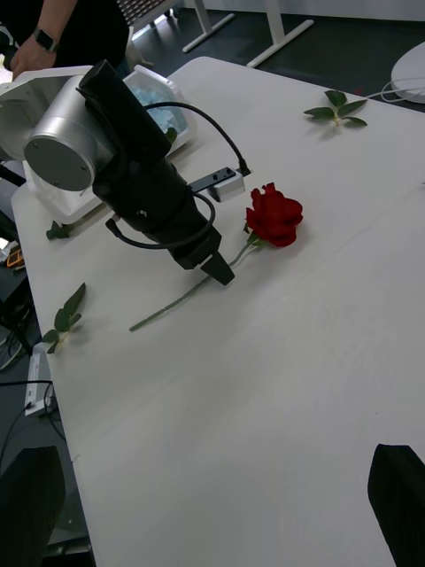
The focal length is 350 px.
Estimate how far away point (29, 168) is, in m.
0.768
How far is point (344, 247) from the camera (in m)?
0.464
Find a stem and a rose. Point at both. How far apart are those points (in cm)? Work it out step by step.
Stem: at (236, 259), depth ~ 52.7 cm
Rose: at (276, 219), depth ~ 48.1 cm
Difference in the image plane ~ 7.3 cm
Depth difference = 52.7 - 48.1 = 4.6 cm
Total distance = sqrt(difference in the image plane**2 + depth difference**2) = sqrt(7.3**2 + 4.6**2) = 8.6 cm
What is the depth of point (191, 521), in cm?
35.2
